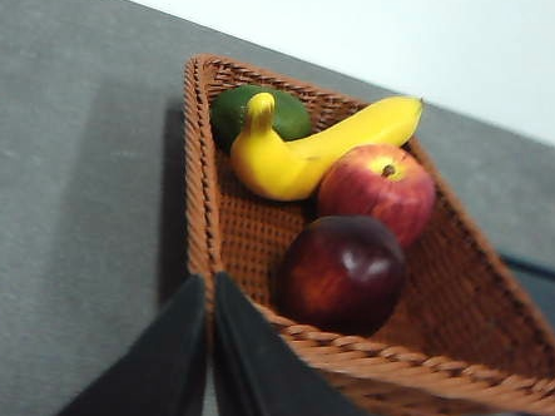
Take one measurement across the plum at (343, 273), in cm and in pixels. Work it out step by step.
Actual size ≈ 5.8 cm
Opposite edges: (289, 250), (398, 297)
Apparent size = sqrt((398 - 289)^2 + (297 - 250)^2) = 119 px
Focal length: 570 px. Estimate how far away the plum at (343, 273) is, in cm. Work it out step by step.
Depth = focal length * actual size / apparent size = 570 * 5.8 / 119 = 27.8 cm
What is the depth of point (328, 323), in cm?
28.5
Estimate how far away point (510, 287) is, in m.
0.315
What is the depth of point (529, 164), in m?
0.732
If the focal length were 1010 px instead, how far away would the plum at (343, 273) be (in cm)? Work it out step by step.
Depth = focal length * actual size / apparent size = 1010 * 5.8 / 119 = 49.2 cm
